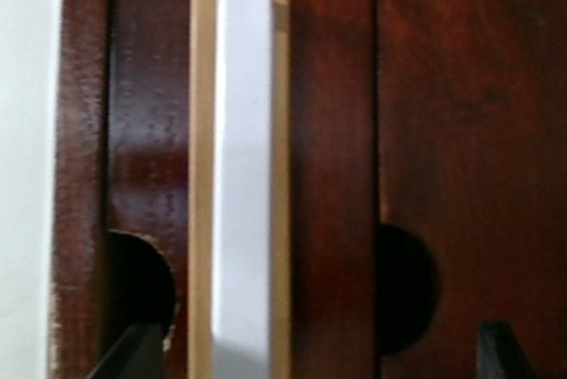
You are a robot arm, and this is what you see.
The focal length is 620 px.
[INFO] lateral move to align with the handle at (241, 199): 1.7 cm to the left.
